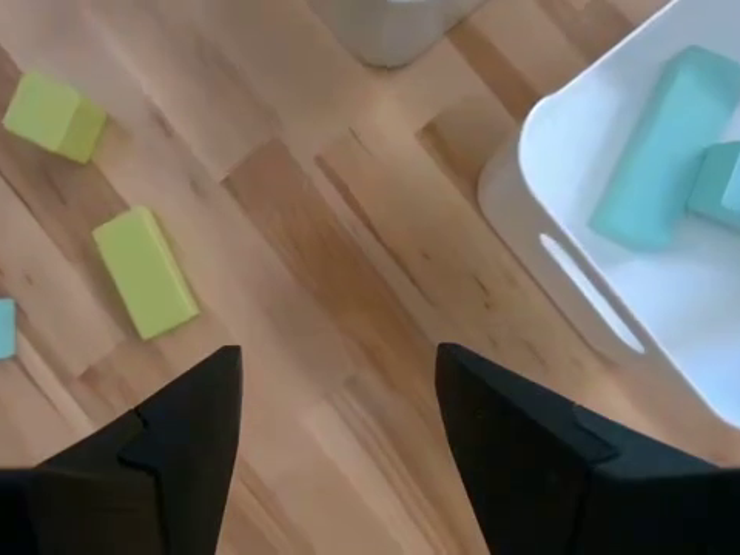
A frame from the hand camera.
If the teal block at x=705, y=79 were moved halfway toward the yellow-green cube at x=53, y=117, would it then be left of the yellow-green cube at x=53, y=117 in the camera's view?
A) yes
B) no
B)
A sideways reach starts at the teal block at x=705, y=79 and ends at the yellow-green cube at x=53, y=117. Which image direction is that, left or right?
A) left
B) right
A)
